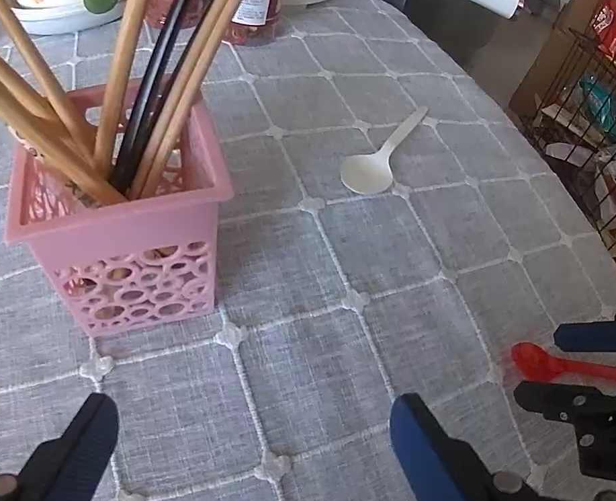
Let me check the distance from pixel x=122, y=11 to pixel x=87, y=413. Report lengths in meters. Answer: Just about 0.401 meters.
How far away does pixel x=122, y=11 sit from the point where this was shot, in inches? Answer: The camera is 13.3 inches from pixel x=122, y=11.
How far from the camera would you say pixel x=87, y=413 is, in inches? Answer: Close to 3.4 inches.
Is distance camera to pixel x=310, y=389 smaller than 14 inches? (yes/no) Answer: yes
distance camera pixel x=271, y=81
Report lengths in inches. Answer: It's about 13.0 inches away.
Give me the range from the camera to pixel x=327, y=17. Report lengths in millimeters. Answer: I'd estimate 417 millimeters.
